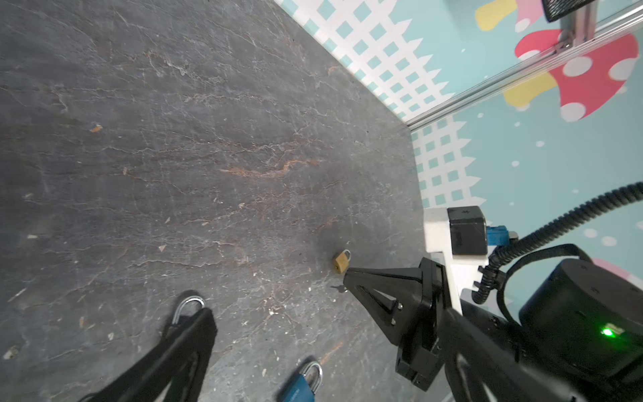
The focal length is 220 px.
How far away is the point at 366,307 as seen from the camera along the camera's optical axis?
24.5 cm

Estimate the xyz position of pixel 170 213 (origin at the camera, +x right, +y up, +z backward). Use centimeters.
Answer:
(-15.3, -1.8, -22.1)

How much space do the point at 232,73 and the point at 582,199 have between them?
29.16 inches

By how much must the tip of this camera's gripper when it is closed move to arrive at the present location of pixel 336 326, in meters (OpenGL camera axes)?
(0.017, -0.134, -0.242)

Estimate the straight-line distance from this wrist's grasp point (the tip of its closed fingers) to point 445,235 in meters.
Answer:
0.13

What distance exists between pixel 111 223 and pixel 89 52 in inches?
5.89

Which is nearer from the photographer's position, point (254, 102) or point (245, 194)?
point (245, 194)

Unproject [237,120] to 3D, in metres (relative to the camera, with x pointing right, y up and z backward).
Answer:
(-0.118, 0.093, -0.301)

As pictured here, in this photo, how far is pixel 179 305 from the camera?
0.20 m

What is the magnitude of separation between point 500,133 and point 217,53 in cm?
72.1

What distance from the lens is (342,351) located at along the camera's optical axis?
1.089 feet

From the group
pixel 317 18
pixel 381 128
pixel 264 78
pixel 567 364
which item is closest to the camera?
pixel 567 364

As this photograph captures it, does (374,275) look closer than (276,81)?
Yes

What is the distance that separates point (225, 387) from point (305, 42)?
52.5 centimetres

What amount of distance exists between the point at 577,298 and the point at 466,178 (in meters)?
0.59

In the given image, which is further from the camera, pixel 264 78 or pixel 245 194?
pixel 264 78

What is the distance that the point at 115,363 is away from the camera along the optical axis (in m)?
0.17

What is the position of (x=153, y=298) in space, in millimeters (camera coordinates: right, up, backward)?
(-151, -86, -196)

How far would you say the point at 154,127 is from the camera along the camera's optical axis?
0.750ft

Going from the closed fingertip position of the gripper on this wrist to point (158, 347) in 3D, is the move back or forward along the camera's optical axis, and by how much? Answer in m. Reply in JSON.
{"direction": "back", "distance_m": 0.025}

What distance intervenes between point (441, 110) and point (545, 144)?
290 millimetres

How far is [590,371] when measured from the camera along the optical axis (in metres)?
0.15

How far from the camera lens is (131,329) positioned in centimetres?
18.2

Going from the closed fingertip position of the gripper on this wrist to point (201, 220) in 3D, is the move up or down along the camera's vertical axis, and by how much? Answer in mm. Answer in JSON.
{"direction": "up", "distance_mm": 25}

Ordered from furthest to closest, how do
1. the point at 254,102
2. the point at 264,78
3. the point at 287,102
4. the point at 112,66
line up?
the point at 287,102, the point at 264,78, the point at 254,102, the point at 112,66

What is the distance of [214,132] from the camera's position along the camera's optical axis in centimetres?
27.3

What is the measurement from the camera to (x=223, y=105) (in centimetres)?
29.0
